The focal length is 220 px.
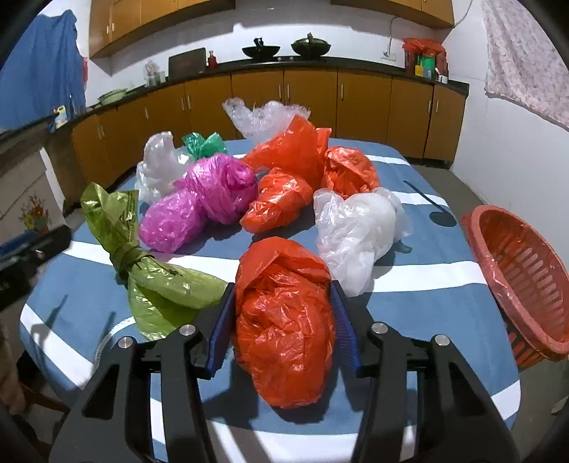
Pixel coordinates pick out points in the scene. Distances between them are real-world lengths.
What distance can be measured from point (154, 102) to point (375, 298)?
196.2cm

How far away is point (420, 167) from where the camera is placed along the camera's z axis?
153.8 centimetres

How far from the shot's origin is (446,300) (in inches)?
5.33

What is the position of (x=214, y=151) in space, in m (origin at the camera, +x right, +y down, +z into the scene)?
(-0.113, -0.129, 0.324)

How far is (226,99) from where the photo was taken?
1353 millimetres

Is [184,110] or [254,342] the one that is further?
[184,110]

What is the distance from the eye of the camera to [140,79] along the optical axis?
154.7 centimetres

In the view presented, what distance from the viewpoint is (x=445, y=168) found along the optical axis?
5.179 ft

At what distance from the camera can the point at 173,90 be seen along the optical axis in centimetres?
127.5

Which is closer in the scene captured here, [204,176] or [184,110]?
[204,176]

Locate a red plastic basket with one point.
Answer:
[478,224]

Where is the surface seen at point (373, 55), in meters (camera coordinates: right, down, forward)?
(0.826, -1.649, 1.425)

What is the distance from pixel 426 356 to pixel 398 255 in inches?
5.23

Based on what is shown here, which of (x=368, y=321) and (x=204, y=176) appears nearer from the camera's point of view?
(x=368, y=321)

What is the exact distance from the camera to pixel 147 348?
6.5 cm

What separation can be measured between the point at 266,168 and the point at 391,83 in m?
1.606

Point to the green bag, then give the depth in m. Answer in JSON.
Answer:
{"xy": [142, 271], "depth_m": 0.131}

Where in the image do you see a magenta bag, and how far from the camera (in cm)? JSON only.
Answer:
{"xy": [206, 199], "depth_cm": 19.1}

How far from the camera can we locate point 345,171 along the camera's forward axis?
0.675 feet

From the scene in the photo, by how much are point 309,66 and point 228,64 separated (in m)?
0.892
